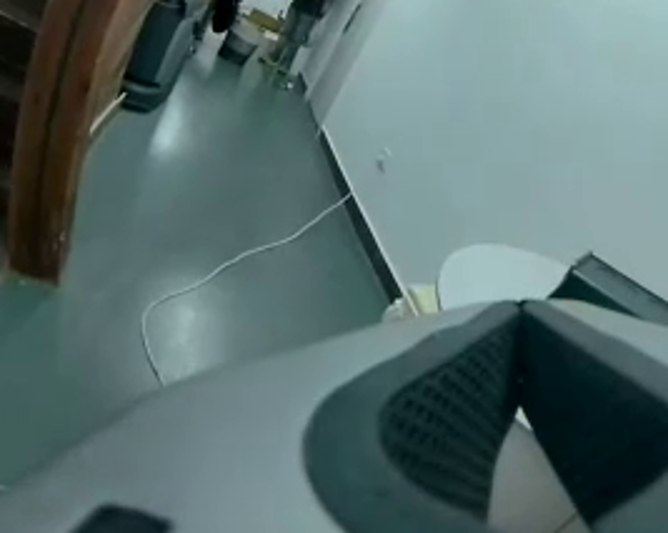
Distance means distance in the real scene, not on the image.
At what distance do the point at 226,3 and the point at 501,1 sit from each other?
3048 millimetres

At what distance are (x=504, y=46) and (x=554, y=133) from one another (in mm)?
530

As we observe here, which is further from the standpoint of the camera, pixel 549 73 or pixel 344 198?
pixel 344 198

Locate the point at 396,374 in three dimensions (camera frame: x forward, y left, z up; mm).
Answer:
(83, -12, -22)

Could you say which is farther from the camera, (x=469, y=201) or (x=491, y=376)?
(x=469, y=201)

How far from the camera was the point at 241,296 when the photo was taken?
1.470 meters

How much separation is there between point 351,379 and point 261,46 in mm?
4465

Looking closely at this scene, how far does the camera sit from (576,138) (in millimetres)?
883

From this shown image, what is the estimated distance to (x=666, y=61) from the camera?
1.967ft

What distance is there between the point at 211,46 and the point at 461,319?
4.487 m

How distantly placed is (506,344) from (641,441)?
45 mm

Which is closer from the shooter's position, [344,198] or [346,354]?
[346,354]

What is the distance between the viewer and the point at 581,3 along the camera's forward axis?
854mm

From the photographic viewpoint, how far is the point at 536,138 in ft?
3.371

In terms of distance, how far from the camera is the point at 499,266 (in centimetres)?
60.2

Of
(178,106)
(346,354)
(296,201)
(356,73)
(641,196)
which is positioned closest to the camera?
(346,354)

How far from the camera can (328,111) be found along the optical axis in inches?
117.65

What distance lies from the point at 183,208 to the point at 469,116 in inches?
48.81

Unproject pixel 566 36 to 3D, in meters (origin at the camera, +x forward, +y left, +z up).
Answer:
(0.916, -0.724, 0.739)

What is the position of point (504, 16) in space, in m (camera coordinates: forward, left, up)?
(1.227, -0.640, 1.024)

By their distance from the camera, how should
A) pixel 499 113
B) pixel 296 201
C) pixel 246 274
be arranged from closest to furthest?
pixel 499 113 → pixel 246 274 → pixel 296 201

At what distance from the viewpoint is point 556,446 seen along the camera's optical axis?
0.320 feet

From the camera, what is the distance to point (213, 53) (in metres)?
3.594
